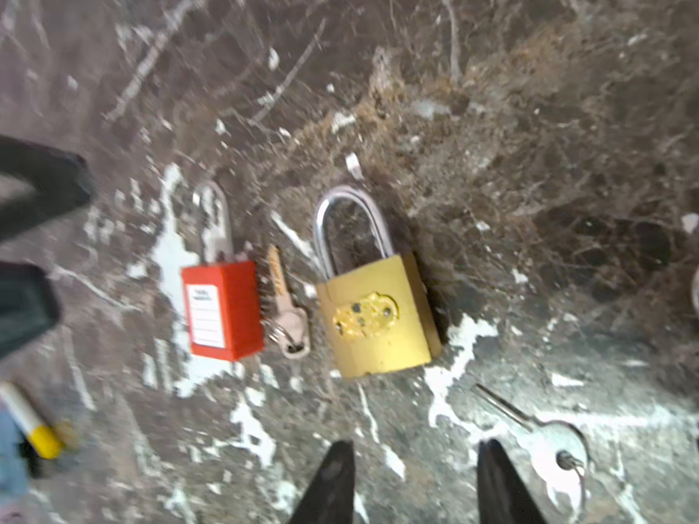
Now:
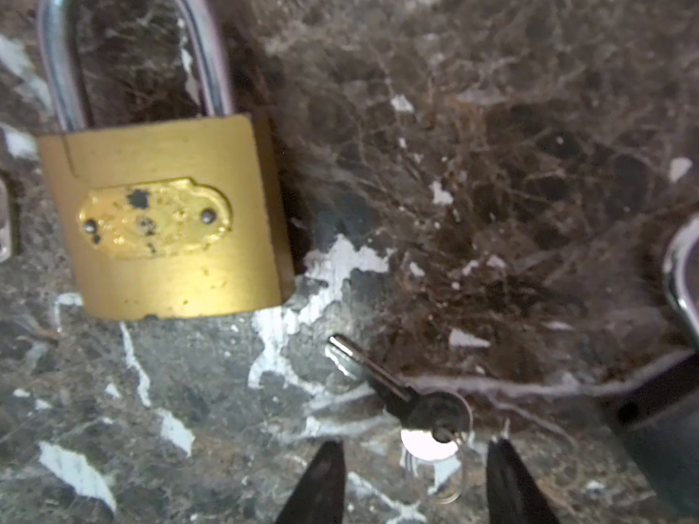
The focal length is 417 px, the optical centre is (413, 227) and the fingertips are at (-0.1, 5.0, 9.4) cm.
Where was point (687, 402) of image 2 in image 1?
out of view
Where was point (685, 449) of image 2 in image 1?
out of view
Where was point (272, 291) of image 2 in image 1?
[424, 351]
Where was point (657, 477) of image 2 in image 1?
out of view
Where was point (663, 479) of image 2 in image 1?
out of view
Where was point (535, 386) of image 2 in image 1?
[633, 419]
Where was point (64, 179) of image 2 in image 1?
[326, 304]
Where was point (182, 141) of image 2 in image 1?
[372, 273]
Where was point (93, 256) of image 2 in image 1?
[340, 342]
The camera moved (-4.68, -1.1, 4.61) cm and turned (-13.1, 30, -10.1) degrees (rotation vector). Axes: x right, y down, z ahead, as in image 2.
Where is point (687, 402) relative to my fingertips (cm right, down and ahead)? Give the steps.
In image 1: out of view, so can't triangulate
Depth ≈ 9.1 cm
Right of the camera ≈ 6.0 cm
Down from the camera ≈ 3.6 cm
From the fingertips = (right, down, depth) - fingertips = (6.0, 3.6, 9.1) - (-0.1, 5.0, 9.4) = (6.1, -1.4, -0.3) cm
Would closing now pinch that exact spot? no
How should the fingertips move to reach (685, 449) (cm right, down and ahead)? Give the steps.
In image 1: out of view, so can't triangulate
Depth ≈ 9.3 cm
Right of the camera ≈ 6.1 cm
Down from the camera ≈ 4.7 cm
From the fingertips = (right, down, depth) - fingertips = (6.1, 4.7, 9.3) - (-0.1, 5.0, 9.4) = (6.2, -0.3, -0.1) cm
Would closing now pinch that exact spot? no
